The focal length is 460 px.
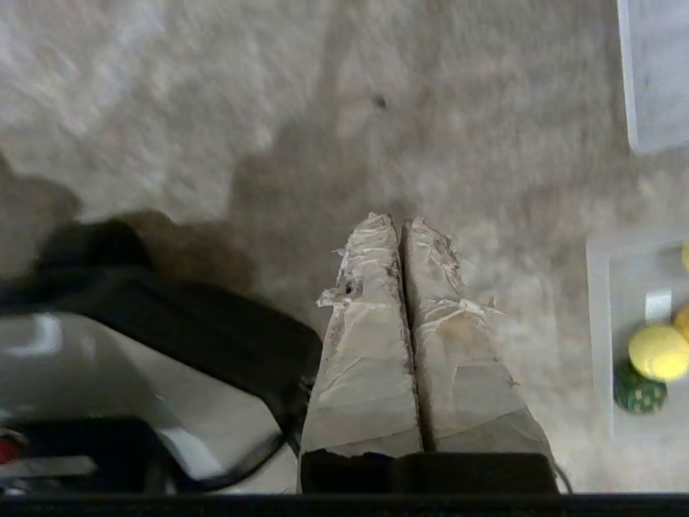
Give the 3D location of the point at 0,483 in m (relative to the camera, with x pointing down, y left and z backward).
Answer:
(0.196, 0.299, -0.403)

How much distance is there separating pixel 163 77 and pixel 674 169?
22.16 inches

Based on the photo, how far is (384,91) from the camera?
19.03 inches

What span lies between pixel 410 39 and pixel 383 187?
0.509ft

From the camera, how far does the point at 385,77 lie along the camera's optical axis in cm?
47.8

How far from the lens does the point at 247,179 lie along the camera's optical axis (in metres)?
0.532

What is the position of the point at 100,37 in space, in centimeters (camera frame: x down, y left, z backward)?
(-23.1, 25.6, -48.6)

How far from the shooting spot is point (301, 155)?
517 mm

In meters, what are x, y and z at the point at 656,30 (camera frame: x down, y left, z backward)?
(-0.224, -0.306, -0.440)

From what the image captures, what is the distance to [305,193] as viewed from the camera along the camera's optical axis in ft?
1.751

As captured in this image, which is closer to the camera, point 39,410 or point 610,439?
point 39,410

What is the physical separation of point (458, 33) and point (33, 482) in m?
0.567

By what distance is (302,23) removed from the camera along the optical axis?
0.465m

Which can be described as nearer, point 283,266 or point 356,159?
point 356,159

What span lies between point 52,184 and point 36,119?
2.95 inches

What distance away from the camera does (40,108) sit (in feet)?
1.705

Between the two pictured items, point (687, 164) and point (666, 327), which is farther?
point (666, 327)

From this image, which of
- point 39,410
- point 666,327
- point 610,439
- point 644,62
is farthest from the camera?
point 610,439

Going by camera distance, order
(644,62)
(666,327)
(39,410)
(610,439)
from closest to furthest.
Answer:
1. (39,410)
2. (644,62)
3. (666,327)
4. (610,439)

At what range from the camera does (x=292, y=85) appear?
0.489 metres

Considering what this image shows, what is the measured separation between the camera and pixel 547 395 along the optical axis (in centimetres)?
61.6

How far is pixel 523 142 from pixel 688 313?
0.296m

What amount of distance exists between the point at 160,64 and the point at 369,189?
260mm
